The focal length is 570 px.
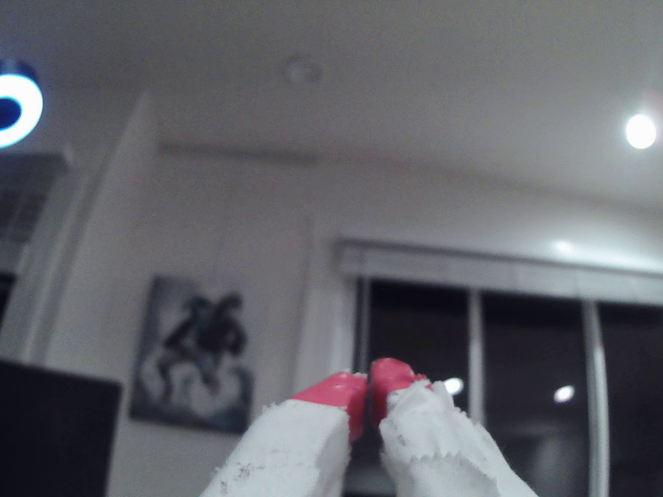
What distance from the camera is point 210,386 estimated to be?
6.058ft

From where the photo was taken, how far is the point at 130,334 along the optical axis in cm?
192.6

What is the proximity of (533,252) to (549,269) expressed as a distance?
95 mm

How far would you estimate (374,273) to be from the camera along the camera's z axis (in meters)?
2.056

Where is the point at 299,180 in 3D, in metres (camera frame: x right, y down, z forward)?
(-0.130, -0.275, 2.295)

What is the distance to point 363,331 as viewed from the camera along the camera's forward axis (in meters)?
2.044

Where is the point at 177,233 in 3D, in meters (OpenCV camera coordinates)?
(-0.594, -0.062, 2.151)

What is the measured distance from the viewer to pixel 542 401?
1928 mm

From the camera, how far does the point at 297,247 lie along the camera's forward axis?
2.130 metres

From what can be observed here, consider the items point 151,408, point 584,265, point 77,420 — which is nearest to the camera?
point 77,420

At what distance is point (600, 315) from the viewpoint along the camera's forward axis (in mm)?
2087

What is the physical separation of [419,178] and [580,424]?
1.203 meters

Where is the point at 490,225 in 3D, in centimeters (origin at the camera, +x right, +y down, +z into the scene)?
(63.3, -9.3, 219.4)

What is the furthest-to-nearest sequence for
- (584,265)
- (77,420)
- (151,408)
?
(584,265) → (151,408) → (77,420)

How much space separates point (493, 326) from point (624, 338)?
607mm

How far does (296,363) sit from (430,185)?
922 millimetres

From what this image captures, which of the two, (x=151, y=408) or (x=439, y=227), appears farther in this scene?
(x=439, y=227)

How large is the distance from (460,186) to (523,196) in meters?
0.280

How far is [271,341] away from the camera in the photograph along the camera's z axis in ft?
6.353

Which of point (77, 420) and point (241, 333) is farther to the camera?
point (241, 333)

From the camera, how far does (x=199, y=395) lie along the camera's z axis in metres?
1.826

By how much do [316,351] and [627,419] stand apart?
4.172ft

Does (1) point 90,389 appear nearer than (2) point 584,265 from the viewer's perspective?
Yes
